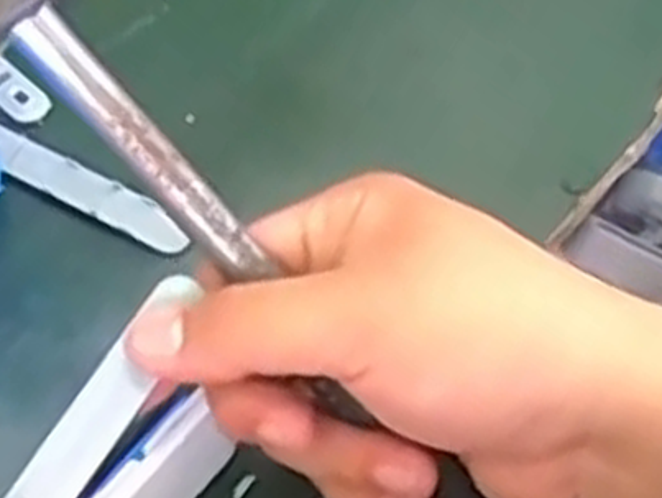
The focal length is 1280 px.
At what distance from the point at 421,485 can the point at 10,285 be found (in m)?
0.17

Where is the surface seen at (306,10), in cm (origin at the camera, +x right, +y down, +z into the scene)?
(-1.0, -9.4, 50.8)

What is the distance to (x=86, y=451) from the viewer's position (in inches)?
13.25

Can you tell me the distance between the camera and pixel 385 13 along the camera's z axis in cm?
50.8

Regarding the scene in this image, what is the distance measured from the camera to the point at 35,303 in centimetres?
43.5

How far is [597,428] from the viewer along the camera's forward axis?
1.039ft

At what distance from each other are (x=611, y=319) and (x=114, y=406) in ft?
0.43

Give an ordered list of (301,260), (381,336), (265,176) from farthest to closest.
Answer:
1. (265,176)
2. (301,260)
3. (381,336)

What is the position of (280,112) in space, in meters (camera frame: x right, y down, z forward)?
(-0.019, -0.051, 0.482)

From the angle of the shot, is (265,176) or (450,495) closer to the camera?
(450,495)

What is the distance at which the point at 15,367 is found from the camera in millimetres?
423

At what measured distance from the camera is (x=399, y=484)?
0.34 m

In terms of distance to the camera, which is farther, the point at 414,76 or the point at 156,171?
the point at 414,76

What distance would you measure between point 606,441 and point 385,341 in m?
0.06

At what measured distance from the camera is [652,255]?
1040 millimetres

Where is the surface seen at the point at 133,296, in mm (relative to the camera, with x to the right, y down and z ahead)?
(-64, 16, 428)

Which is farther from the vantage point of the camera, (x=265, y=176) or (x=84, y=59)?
(x=265, y=176)

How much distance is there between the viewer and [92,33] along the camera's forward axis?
0.51 meters

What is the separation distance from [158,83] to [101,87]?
15.9cm

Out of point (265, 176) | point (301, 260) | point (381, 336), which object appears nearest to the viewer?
point (381, 336)

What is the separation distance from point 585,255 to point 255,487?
2.206ft

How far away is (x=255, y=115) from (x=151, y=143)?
5.93 inches

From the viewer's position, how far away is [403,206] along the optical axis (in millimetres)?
347
